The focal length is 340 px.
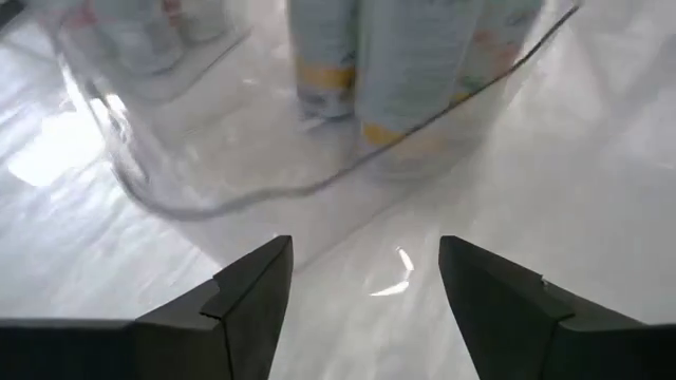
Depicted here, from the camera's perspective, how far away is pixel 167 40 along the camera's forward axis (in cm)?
29.4

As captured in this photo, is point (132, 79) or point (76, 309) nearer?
point (76, 309)

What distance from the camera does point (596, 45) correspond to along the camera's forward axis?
34.0 cm

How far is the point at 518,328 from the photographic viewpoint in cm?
6.9

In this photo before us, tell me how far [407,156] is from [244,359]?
215mm

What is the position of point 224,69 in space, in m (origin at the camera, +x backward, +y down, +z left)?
(-0.315, -0.115, 0.107)

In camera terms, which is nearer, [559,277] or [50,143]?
[559,277]

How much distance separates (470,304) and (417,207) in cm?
15.5

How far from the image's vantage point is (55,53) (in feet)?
1.066

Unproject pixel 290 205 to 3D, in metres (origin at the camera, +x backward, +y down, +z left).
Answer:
(-0.240, 0.009, 0.035)

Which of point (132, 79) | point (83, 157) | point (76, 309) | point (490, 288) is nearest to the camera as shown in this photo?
point (490, 288)

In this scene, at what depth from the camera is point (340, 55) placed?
0.207m

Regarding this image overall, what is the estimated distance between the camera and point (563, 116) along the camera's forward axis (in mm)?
287

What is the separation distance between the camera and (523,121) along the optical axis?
284 mm

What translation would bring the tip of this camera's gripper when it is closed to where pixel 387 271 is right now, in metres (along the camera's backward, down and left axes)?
(-0.105, 0.030, -0.019)

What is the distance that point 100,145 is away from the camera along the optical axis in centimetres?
26.6

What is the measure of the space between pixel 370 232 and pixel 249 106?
152 millimetres

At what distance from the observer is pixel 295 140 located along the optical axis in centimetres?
27.0

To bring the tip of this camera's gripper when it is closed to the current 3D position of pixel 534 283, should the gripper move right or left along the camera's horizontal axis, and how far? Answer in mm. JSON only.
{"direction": "right", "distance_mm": 32}

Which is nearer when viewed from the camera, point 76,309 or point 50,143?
point 76,309

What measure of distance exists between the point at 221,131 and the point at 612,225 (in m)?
0.295

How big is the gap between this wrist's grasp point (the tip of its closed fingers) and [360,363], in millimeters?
107

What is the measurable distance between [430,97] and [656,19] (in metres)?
0.360

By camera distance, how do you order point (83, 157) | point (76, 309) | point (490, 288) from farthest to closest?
point (83, 157) → point (76, 309) → point (490, 288)

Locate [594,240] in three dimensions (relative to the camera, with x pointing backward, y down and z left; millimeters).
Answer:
(-227, 32, -170)

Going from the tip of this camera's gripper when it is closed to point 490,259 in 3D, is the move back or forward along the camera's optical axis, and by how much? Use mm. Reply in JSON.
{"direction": "back", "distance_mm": 23}

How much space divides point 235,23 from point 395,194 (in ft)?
0.837
